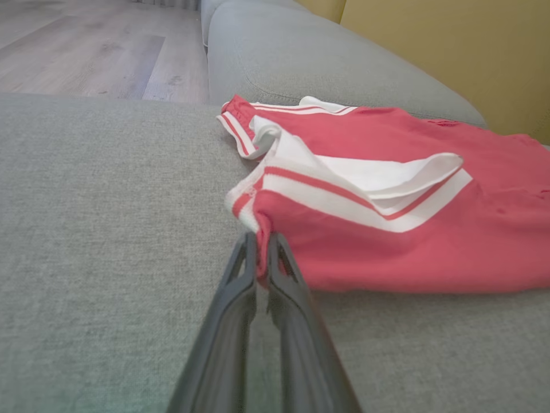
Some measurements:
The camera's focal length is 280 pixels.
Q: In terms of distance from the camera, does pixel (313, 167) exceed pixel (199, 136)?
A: No
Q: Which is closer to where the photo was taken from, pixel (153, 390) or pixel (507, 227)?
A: Pixel (153, 390)
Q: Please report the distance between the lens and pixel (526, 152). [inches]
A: Approximately 12.8 in
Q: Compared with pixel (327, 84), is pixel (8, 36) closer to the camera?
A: No
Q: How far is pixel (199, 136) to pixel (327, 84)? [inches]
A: Approximately 14.1 in
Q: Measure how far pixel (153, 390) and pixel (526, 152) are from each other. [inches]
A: Approximately 16.6 in
